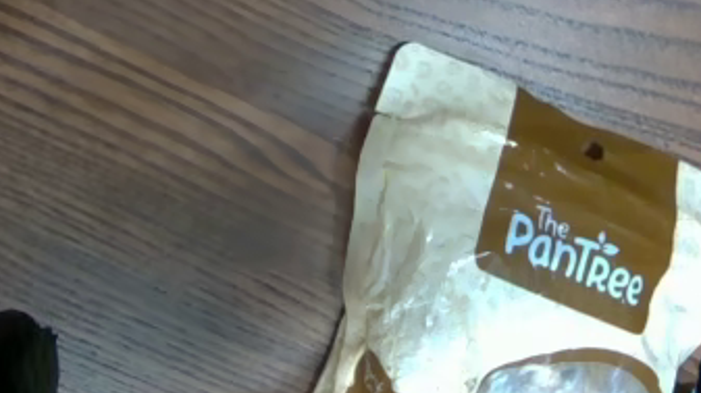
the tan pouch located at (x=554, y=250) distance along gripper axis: 10 centimetres.
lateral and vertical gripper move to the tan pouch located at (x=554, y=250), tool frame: Right 6 centimetres and down 6 centimetres.
